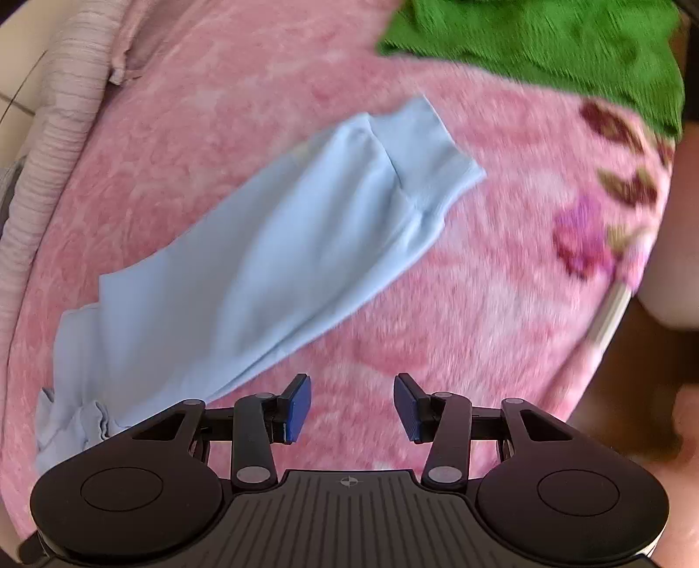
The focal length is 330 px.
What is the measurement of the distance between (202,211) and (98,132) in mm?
447

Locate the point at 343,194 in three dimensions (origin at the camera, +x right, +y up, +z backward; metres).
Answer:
(-0.005, 0.077, -0.223)

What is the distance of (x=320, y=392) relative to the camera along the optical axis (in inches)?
8.46

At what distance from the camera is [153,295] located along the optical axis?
281 mm

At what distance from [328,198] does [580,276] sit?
7.13 inches

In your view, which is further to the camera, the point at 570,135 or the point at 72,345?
the point at 72,345

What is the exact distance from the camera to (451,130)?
0.703 feet

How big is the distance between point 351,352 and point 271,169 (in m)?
0.16

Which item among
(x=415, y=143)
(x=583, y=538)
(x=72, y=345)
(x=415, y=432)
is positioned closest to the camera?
(x=583, y=538)

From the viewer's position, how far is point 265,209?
244mm

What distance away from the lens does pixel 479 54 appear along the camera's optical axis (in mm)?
205

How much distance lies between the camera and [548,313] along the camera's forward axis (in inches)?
6.97

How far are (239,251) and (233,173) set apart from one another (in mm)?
93

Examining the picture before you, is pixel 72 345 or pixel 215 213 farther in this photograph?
pixel 72 345

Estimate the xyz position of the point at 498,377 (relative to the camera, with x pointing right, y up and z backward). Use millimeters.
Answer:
(90, -45, -182)

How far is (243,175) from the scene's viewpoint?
0.914 feet

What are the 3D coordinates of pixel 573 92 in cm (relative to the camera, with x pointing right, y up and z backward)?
(19.0, 18.1, -18.6)

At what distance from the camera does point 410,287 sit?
0.679ft

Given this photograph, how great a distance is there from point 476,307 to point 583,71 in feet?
0.81

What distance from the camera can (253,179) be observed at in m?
0.26

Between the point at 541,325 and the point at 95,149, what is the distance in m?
0.70

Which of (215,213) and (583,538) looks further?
(215,213)

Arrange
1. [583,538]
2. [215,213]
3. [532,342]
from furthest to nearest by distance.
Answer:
[215,213] → [532,342] → [583,538]
